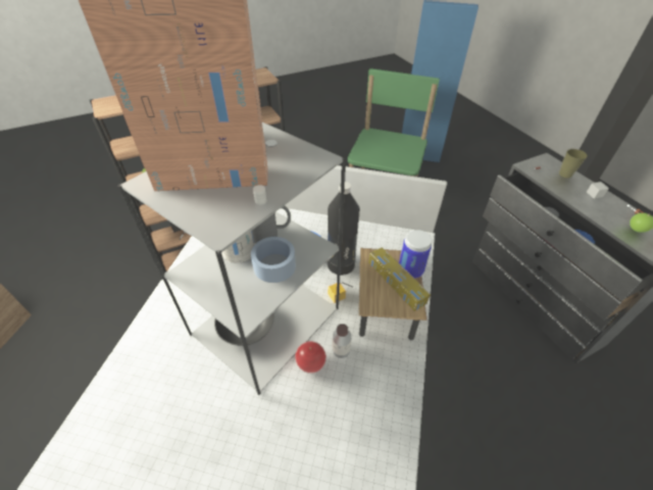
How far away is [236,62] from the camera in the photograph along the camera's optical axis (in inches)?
20.77

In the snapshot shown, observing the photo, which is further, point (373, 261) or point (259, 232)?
point (373, 261)

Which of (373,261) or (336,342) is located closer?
(336,342)

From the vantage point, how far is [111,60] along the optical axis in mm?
511

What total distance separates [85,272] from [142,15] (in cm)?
226.5

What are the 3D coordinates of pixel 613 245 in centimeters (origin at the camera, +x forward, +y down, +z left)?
(169.3, 0.2, -125.8)

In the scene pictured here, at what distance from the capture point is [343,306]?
1108 mm

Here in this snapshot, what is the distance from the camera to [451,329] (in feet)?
6.791

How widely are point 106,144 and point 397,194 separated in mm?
1251

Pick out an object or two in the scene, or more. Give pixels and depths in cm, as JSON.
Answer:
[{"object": "jar", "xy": [415, 252], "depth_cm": 94.7}, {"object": "bottle", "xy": [341, 341], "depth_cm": 94.4}]

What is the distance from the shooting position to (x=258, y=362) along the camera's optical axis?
0.981m

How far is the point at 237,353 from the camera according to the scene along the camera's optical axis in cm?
99.8

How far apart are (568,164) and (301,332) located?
4.943 ft

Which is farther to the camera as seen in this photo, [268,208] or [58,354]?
[58,354]

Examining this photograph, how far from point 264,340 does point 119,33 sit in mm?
754

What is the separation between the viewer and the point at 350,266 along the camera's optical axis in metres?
1.173

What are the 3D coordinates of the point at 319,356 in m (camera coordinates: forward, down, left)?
(0.932, 0.269, 0.016)

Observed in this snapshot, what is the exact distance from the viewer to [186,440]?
0.859 meters
